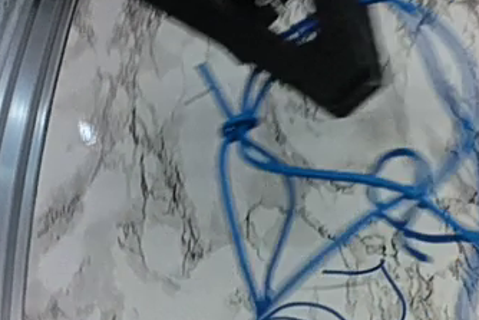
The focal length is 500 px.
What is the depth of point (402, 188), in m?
0.314
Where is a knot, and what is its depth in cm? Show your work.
Position in the image: (240, 124)
Edges: (224, 138), (251, 115)
Span in the image = sqrt((251 - 224)^2 + (138 - 115)^2) = 35 px
Real span: about 2.4 cm
Distance from the camera = focal length * real span / span in the image = 500 * 2.4 / 35 = 34.3 cm
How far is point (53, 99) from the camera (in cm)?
34.8
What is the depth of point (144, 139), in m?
0.331
